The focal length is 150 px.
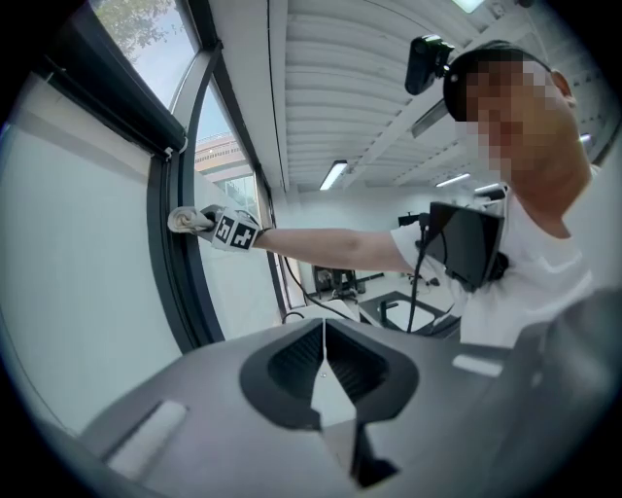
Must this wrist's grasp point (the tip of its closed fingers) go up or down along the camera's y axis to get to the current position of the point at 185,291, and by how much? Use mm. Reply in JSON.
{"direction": "down", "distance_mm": 51}

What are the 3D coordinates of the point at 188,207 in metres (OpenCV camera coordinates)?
(-0.307, -0.096, 0.288)

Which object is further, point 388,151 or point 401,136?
point 388,151

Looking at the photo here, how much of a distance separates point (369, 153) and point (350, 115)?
0.894m

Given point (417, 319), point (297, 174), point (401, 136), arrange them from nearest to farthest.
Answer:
1. point (417, 319)
2. point (401, 136)
3. point (297, 174)

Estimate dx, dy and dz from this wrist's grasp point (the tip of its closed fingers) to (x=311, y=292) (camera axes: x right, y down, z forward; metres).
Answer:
(-0.045, 0.846, 2.697)

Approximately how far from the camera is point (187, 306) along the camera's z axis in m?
0.265

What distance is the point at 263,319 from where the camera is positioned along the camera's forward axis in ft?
3.380

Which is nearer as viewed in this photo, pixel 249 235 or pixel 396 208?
pixel 249 235

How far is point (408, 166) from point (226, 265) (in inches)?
144.98

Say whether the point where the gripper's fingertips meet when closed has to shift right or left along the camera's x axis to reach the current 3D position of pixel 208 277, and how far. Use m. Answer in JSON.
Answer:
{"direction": "left", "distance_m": 0.407}

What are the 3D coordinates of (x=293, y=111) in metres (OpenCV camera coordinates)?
(-0.204, -1.364, 1.152)

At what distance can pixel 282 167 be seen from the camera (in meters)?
2.022

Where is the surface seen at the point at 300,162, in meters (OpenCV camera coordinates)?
(-0.210, -1.408, 2.250)

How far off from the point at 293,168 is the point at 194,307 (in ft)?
8.567

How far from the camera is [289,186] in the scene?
9.411ft

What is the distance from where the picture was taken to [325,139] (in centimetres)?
170.8

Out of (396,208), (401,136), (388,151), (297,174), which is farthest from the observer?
(396,208)

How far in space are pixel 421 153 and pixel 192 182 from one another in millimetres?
3286

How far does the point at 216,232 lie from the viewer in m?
0.291

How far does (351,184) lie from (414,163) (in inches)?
58.67

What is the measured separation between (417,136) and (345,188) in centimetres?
193.0

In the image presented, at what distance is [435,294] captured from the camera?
6.696 feet

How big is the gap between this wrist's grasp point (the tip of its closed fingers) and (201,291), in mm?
364

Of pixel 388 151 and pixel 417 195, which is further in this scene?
pixel 417 195

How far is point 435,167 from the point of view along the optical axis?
8.356ft

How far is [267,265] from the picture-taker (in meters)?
1.645
